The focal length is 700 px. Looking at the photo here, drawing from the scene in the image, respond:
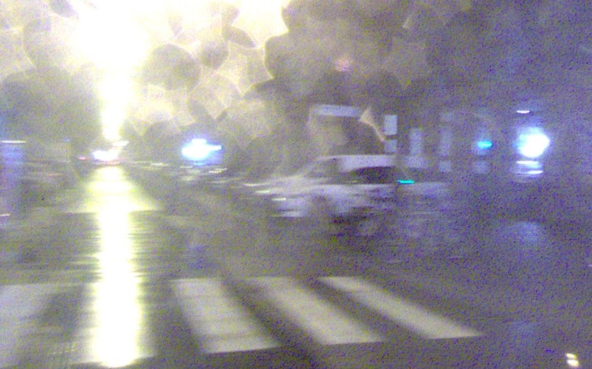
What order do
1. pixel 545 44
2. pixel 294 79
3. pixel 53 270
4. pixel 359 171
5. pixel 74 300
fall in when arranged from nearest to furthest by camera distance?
pixel 74 300 < pixel 53 270 < pixel 359 171 < pixel 545 44 < pixel 294 79

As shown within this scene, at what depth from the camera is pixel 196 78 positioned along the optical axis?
42.5m

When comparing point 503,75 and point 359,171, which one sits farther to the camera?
point 503,75

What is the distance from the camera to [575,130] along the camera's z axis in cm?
1803

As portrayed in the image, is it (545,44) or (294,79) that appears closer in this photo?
(545,44)

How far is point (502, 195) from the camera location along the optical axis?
21.5 m

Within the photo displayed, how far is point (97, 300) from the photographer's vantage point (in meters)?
8.27

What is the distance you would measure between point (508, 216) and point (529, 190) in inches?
45.8

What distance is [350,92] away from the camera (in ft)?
120

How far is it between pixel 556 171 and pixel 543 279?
33.8ft

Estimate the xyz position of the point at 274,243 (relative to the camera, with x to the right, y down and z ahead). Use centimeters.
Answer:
(-39, 116, 1470)

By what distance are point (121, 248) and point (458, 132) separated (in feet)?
48.1

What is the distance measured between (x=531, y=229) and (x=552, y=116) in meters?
4.62

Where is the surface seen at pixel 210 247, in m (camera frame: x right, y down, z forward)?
(-1.50, 1.13, 13.43)

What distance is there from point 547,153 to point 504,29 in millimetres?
4585

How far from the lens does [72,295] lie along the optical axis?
847cm

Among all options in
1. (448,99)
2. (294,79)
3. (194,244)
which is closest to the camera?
(194,244)

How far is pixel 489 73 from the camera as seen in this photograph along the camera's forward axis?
22.1 metres

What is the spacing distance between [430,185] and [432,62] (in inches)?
361

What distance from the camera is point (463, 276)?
9961mm

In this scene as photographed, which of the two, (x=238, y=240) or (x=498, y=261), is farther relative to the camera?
(x=238, y=240)

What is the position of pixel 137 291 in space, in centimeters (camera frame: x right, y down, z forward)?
(-183, 122, 882)

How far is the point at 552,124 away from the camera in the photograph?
62.1 feet
